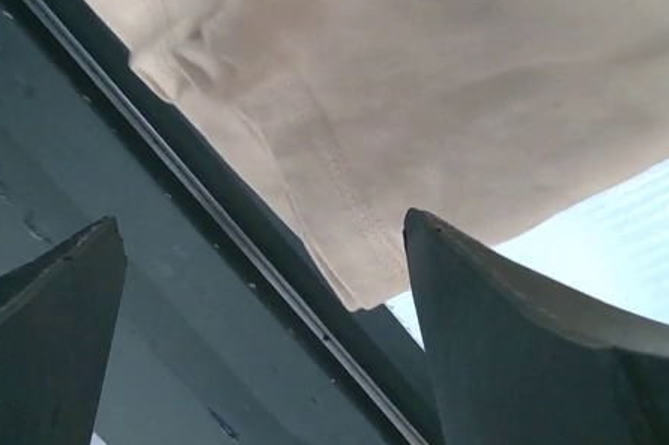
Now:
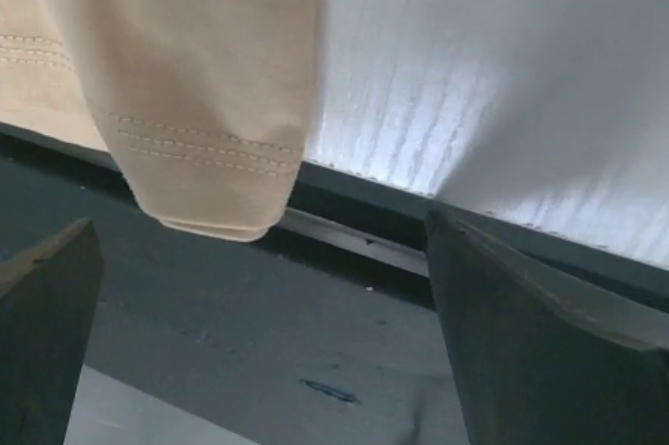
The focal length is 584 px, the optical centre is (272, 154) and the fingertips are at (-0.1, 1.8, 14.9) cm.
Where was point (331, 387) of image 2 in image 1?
[226, 423]
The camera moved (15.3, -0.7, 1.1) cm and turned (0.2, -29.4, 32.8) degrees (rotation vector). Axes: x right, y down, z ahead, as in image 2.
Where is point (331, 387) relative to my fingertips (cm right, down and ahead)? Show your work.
Match in image 1: (226, 423)
Lens distortion: small
Without the rotation = (226, 423) rotated by (-0.2, 29.4, -32.8) degrees = (719, 356)
Shift in x = 719 - 331 = 388 px
Pixels from centre = 719 - 272 = 447 px
Depth = (focal length × move right - pixels from centre × move ahead) / shift = (584 × 15.3 - 447 × 1.1) / 388 = (8935.2 - 491.7) / 388 = 8443.5 / 388 = 21.8 cm
Right of the camera = (x - centre x) × depth / focal length = (331 - 272) × 21.8 / 584 = 2.2 cm
Down from the camera = (y - centre y) × depth / focal length = (387 - 154) × 21.8 / 584 = 8.7 cm
Offset = (right, down, depth) - fingertips = (2.2, 8.7, 21.8) - (-0.1, 1.8, 14.9) = (2.3, 6.9, 6.9) cm
Between the fingers? no
